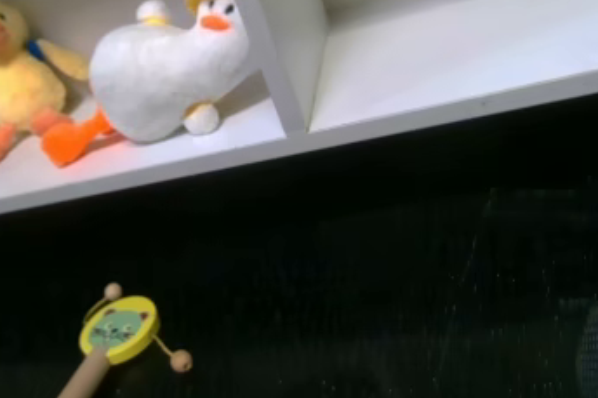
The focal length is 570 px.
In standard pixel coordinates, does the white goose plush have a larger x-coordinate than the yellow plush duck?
yes

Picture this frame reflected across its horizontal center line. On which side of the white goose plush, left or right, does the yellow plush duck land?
left

